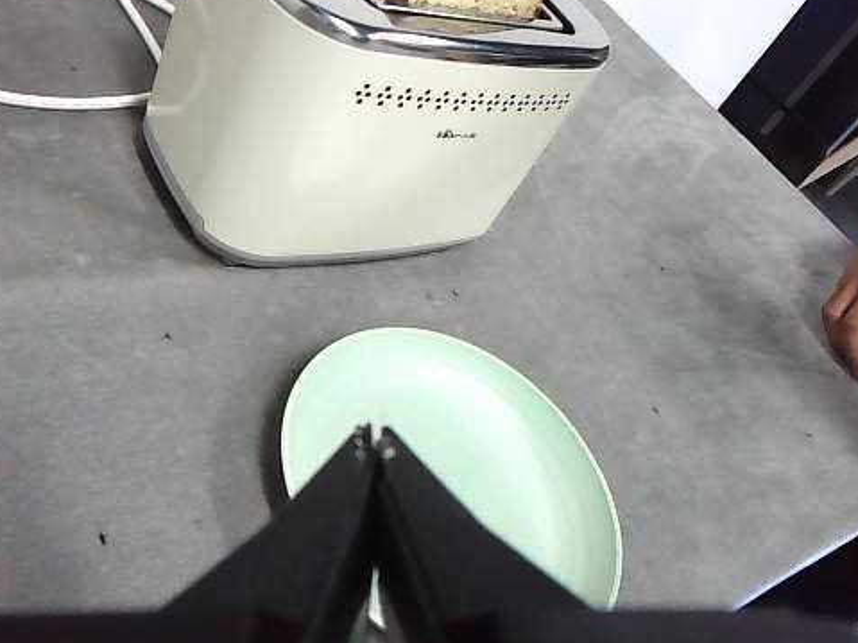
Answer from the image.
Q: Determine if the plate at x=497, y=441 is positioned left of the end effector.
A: No.
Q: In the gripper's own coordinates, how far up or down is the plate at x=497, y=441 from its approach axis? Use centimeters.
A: 18.2 centimetres down.
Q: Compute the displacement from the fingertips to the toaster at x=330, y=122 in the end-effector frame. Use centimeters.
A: 2.2 centimetres left; 0.5 centimetres up; 31.1 centimetres forward.
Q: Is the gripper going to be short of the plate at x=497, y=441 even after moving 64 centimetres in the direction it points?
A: No.
